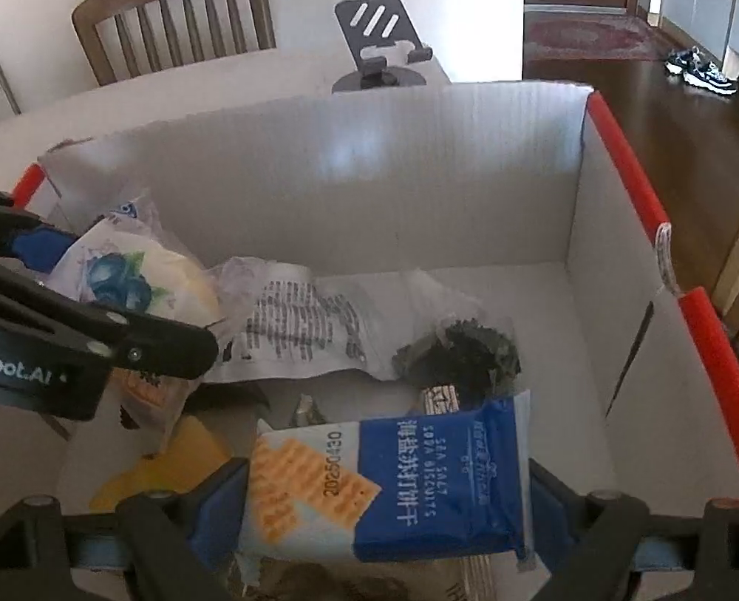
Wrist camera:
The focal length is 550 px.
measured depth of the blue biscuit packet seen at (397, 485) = 12.3 cm
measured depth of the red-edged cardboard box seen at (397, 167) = 25.6 cm
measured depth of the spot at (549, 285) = 28.4 cm
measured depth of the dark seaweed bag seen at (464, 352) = 22.9 cm
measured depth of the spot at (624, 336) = 20.1 cm
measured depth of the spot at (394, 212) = 27.5 cm
